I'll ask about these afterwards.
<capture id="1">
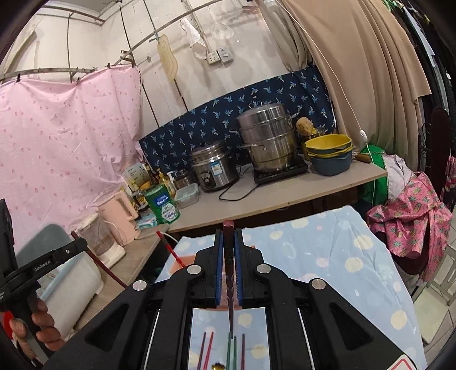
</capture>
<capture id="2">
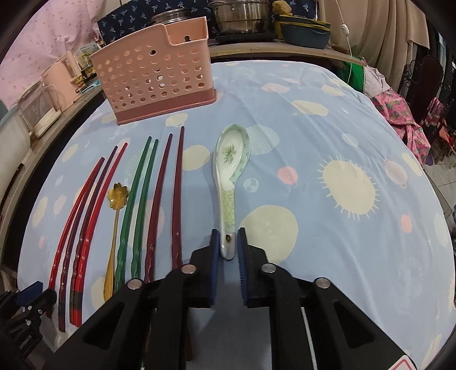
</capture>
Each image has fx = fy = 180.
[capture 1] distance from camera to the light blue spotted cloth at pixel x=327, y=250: 41 cm
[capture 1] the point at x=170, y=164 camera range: 135 cm
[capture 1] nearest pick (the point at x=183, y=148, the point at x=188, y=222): the point at x=188, y=222
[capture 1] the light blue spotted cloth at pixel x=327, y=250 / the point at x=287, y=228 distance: 17 cm
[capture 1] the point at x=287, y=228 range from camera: 56 cm
